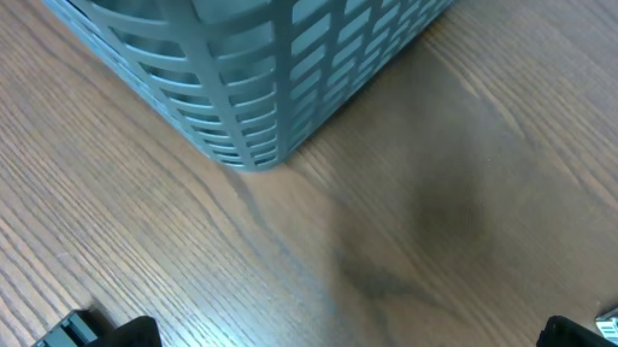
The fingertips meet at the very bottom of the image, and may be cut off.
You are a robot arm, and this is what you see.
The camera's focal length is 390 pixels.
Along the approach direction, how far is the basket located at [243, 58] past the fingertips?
Approximately 10.8 cm
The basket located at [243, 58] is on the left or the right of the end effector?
Left
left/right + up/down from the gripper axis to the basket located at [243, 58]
Left: 4.4 cm, up: 5.4 cm
